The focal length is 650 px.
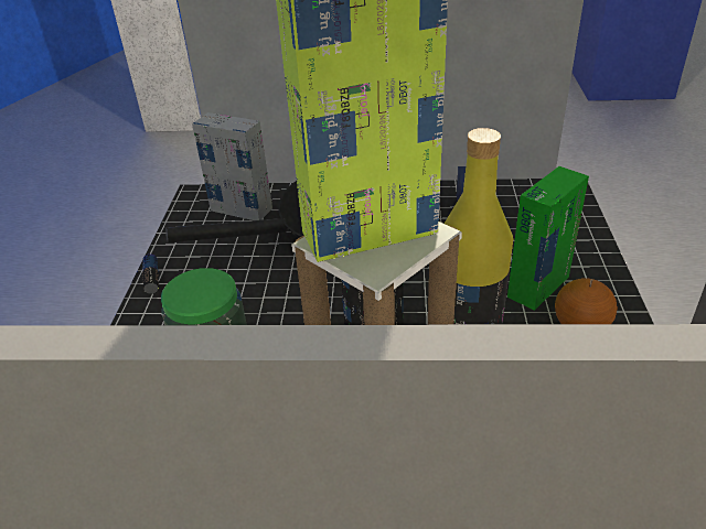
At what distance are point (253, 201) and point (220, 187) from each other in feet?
0.20

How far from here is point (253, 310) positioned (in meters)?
0.88

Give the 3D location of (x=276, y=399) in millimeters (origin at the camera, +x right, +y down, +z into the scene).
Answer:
(-32, 56, 270)

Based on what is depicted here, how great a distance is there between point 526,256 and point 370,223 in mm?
435

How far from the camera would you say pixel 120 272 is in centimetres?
249.2

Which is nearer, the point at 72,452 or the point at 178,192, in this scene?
the point at 72,452

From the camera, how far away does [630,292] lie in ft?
2.86

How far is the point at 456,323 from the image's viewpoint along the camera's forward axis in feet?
2.31

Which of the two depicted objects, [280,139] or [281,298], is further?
[280,139]

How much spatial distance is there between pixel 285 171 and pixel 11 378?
3.787 ft

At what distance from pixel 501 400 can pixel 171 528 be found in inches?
7.42

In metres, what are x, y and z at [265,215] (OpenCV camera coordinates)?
(-0.143, -0.080, 1.061)

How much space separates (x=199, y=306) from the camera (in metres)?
0.66

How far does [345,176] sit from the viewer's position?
0.41 meters

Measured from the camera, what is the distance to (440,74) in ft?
1.27

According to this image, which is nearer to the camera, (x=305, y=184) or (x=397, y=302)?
(x=305, y=184)

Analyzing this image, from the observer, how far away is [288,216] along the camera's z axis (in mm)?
1009
